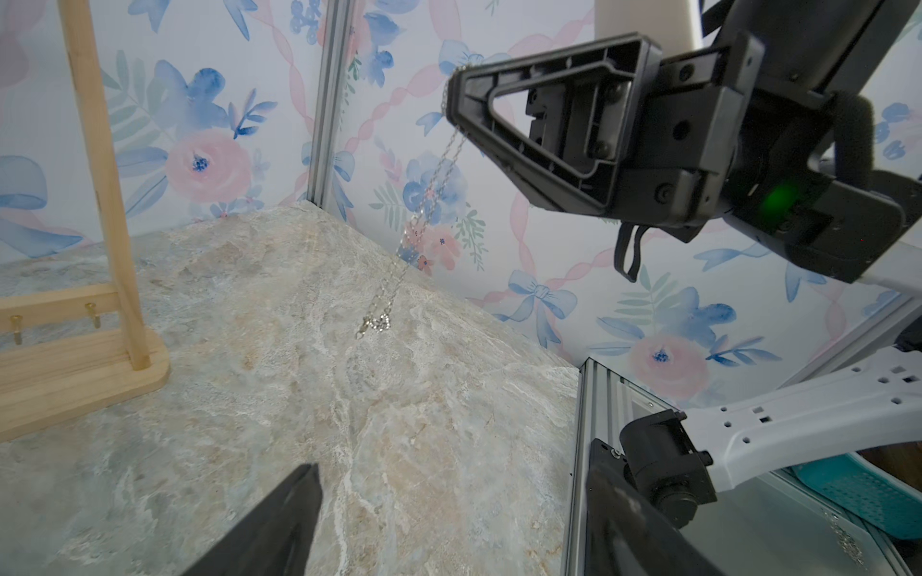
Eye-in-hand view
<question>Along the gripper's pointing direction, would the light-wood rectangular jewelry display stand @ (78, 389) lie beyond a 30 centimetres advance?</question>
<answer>No.</answer>
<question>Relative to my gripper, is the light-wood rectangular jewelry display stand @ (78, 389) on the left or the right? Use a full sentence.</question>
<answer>In the photo, the light-wood rectangular jewelry display stand @ (78, 389) is found to the left of the gripper.</answer>
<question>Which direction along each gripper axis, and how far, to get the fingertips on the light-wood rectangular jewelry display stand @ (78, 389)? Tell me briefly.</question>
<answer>Move 34.5 centimetres left, 11.8 centimetres down and 16.4 centimetres forward.</answer>
